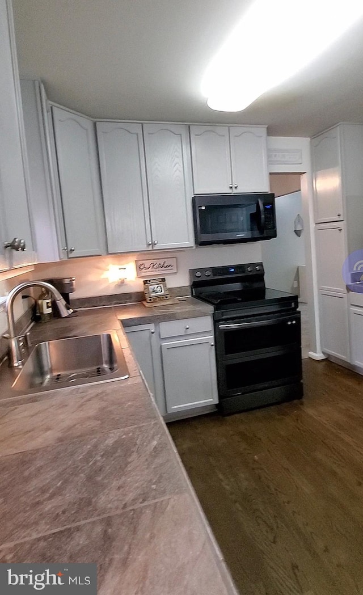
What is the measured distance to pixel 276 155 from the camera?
3.21 meters

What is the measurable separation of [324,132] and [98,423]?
3.30 metres

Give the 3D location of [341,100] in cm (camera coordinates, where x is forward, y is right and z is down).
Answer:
(244, 116, -143)

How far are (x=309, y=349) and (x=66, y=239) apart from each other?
286cm

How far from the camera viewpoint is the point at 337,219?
123 inches

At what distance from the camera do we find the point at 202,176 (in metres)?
2.74

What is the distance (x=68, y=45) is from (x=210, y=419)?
2.48 m

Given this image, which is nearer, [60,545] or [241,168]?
[60,545]

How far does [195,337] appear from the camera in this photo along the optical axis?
2502 millimetres

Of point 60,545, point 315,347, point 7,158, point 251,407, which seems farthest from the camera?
point 315,347

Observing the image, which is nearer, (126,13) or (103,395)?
(103,395)

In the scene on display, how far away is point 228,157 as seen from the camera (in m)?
2.78

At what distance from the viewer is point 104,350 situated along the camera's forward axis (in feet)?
6.12

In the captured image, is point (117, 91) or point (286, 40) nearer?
point (286, 40)

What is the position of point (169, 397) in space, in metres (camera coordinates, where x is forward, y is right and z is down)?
(2.51, -0.09, 0.75)

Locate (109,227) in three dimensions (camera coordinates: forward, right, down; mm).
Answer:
(2574, -550, -539)

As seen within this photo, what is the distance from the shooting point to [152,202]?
8.73ft

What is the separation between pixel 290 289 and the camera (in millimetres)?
6676

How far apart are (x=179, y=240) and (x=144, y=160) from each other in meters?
0.67

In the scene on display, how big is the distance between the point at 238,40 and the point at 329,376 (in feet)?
9.09

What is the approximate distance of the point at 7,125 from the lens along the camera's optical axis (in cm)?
103

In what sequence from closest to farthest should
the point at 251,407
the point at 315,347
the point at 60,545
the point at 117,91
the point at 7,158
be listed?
1. the point at 60,545
2. the point at 7,158
3. the point at 117,91
4. the point at 251,407
5. the point at 315,347

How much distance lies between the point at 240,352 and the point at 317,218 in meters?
1.71
